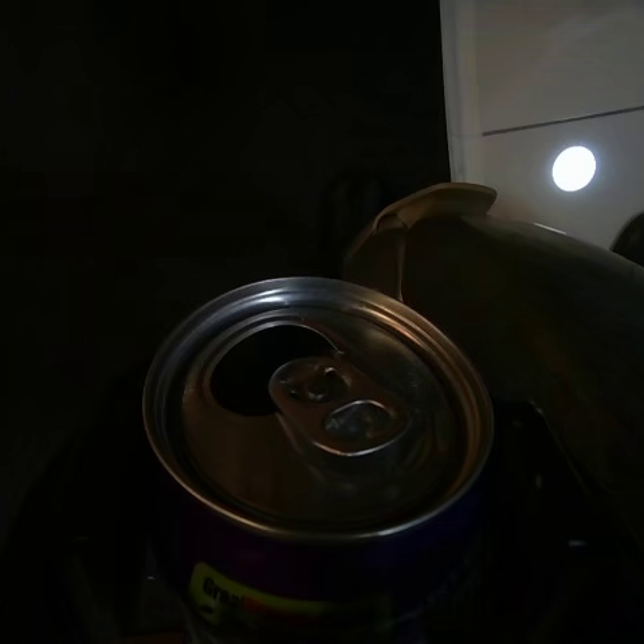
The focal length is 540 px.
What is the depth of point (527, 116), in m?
0.519
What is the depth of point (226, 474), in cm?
7.2
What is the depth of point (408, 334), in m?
0.092
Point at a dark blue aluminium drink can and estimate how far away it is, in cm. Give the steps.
Position in the image: (317, 419)
Edges: (158, 460), (486, 460)
Apparent size = 486 - 158 = 328 px
Real size ≈ 4.4 cm
Depth = focal length * real size / apparent size = 540 * 4.4 / 328 = 7.2 cm
